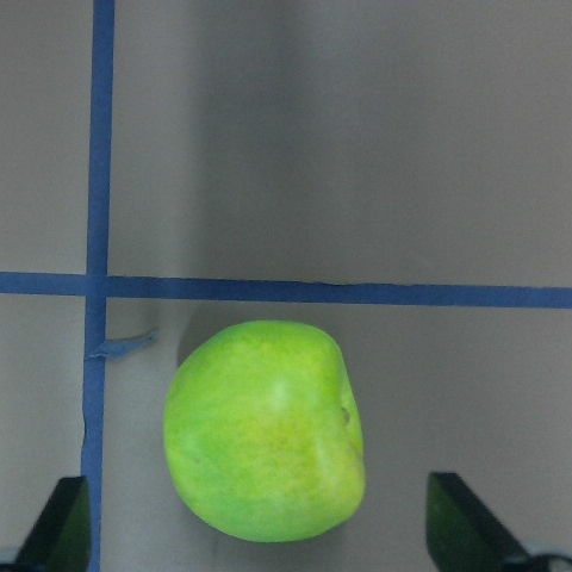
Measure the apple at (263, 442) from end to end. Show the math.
Real size ≈ 7.8 cm
Endpoints: (257, 320), (268, 541)
Size in pixels = sqrt((268 - 257)^2 + (541 - 320)^2) = 221 px
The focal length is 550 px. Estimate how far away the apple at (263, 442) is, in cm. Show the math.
Distance from the camera = focal length * real size / size in pixels = 550 * 7.8 / 221 = 19.4 cm
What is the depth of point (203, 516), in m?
0.200
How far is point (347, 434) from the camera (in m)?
0.200
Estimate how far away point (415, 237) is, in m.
0.260
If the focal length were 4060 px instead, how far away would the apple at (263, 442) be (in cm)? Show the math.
Distance from the camera = focal length * real size / size in pixels = 4060 * 7.8 / 221 = 143.3 cm
